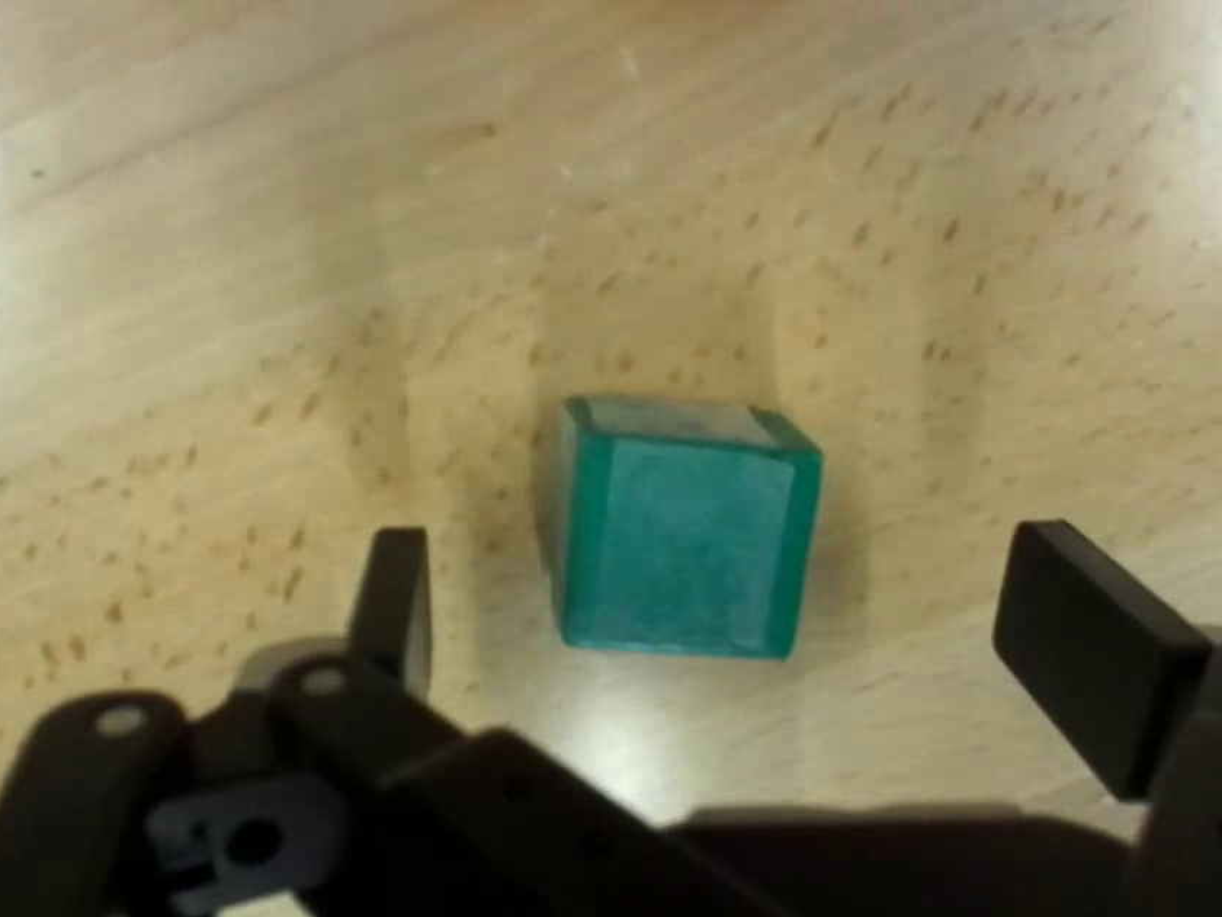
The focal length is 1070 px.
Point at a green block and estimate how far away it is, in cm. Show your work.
Location: (688, 491)
Edge pixels: (557, 517), (812, 537)
Size in the image = sqrt((812 - 557)**2 + (537 - 517)**2) = 256 px
Physical size ~ 3.6 cm
Depth = focal length * physical size / size in the image = 1070 * 3.6 / 256 = 15.0 cm
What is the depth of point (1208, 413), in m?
0.17
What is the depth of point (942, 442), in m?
0.17
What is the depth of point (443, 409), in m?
0.17
